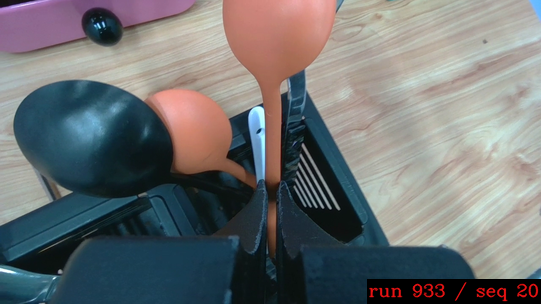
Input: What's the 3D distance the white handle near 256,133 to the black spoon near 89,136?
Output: 7.6 centimetres
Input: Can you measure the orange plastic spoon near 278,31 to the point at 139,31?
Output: 23.3 centimetres
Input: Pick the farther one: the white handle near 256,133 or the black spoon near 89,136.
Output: the white handle
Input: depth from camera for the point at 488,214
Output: 33.3 centimetres
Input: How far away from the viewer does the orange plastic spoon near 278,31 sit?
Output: 10.3 centimetres
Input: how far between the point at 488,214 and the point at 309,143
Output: 30.6 centimetres
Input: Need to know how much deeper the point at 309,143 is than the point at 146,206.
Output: 2.4 centimetres
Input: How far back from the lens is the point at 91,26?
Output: 22.2 centimetres
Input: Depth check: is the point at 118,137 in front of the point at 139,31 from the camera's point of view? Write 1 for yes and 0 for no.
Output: 1
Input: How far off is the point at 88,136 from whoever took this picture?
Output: 9.9 centimetres
